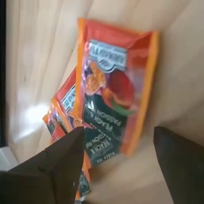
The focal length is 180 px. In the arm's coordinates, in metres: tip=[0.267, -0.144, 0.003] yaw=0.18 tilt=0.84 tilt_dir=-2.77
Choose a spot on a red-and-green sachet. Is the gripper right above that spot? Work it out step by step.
Red-and-green sachet: at (115, 88)
Where the gripper would land: (131, 128)
Gap right in the image: about -0.015 m
Gap up in the image: about 0.023 m
Image right, in the arm's axes = (cos(yaw), sin(yaw)) = (cos(0.18), sin(0.18)) = (0.984, 0.179)
Image up, in the arm's axes = (-sin(yaw), cos(yaw)) = (-0.179, 0.984)
Move = gap right * image right + gap up * image up = -0.015 * (0.984, 0.179) + 0.023 * (-0.179, 0.984) = (-0.019, 0.020) m
Target = tip + move = (0.267, -0.144) + (-0.019, 0.020) = (0.248, -0.124) m
Distance to move = sqrt((-0.019)^2 + 0.020^2) = 0.028 m
Lined up (within 0.02 m)? 0.028 >= 0.02, so no
